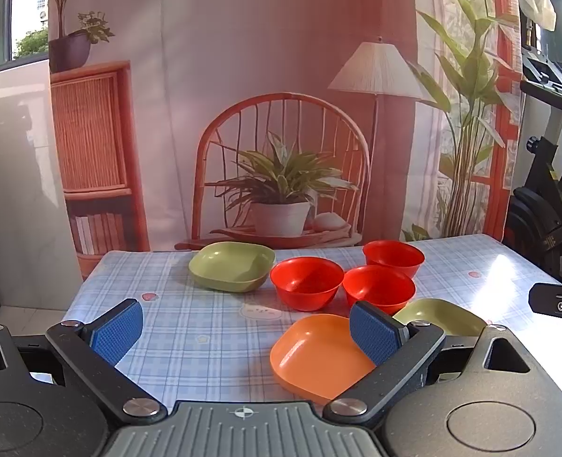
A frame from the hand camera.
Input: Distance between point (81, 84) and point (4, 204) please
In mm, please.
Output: Approximately 787 mm.
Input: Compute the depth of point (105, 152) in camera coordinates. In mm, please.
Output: Looks like 703 mm.
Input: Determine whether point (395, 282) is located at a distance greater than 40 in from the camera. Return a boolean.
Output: False
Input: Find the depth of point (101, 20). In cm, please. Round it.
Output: It's roughly 59 cm from the lens.
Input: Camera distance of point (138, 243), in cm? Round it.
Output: Approximately 80 cm.
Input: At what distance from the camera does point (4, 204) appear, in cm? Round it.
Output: About 105 cm from the camera.
